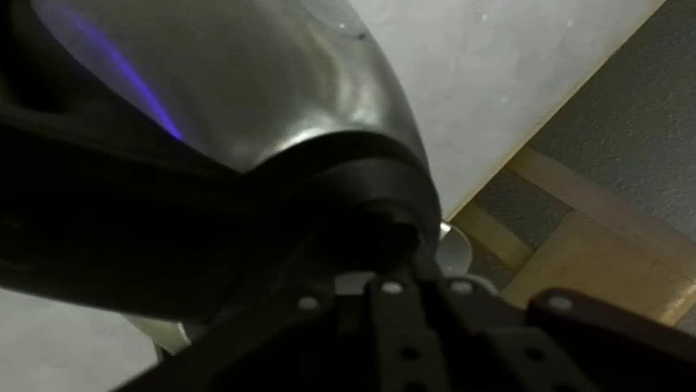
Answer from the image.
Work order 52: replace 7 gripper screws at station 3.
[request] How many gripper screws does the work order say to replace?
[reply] The work order says to replace 7 gripper screws.
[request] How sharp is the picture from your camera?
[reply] The picture is rather soft and blurry, with little fine detail.
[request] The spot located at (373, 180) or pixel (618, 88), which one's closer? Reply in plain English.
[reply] Looking at pixel (618, 88) and the spot located at (373, 180), the camera sits closer to the spot located at (373, 180).
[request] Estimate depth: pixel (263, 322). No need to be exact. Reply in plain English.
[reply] Pixel (263, 322) sits 11 cm from the camera.
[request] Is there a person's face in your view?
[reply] No, there is no face in view.
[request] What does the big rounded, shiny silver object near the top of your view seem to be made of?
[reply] It seems to be made of polished metal.
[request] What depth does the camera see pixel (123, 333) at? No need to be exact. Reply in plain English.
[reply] Pixel (123, 333) appears at a camera distance of 43 cm.
